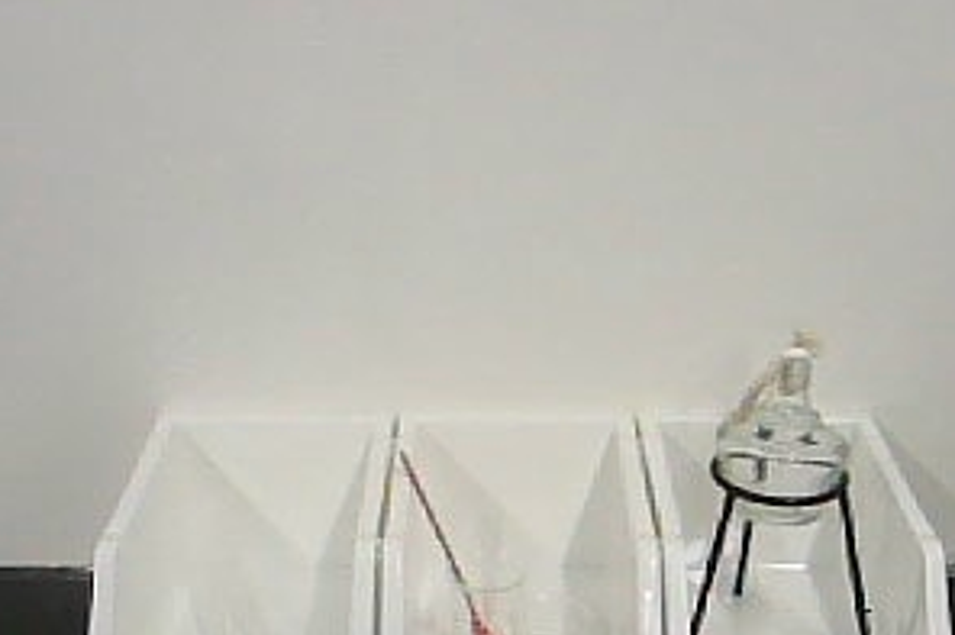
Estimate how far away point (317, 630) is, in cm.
101.1
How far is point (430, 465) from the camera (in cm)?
104.2
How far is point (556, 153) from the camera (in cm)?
97.7
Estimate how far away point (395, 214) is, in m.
0.991
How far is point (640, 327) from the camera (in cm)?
102.0
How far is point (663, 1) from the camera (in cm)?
93.9
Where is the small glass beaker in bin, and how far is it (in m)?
(488, 617), 0.992 m
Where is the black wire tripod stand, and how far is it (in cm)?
(730, 498), 104.1 cm
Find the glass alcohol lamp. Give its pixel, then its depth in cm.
(782, 481), 94.8 cm
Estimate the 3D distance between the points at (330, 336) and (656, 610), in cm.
29.6
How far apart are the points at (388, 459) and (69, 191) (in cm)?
25.7
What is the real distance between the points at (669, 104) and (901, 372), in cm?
23.2
